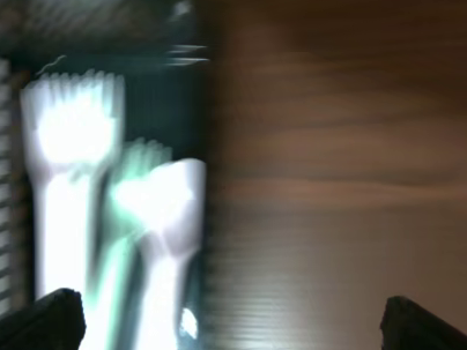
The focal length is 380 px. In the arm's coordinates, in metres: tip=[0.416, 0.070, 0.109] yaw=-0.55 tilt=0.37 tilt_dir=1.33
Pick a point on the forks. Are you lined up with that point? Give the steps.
Forks: at (113, 209)
Where the gripper would land: (256, 230)
Gap right in the image ≈ -0.083 m
Gap up in the image ≈ 0.010 m
Image right, in the arm's axes = (cos(yaw), sin(yaw)) = (cos(-0.55), sin(-0.55)) = (0.853, -0.523)
Image up, in the arm's axes = (-sin(yaw), cos(yaw)) = (0.523, 0.853)
Move = gap right × image right + gap up × image up = -0.083 × (0.853, -0.523) + 0.010 × (0.523, 0.853) = (-0.066, 0.052) m
Goal = tip + move = (0.416, 0.070) + (-0.066, 0.052) = (0.350, 0.122) m
Distance to move = √((-0.066)² + 0.052²) = 0.084 m
Lined up (within 0.02 m)? 0.084 ≥ 0.02, so no
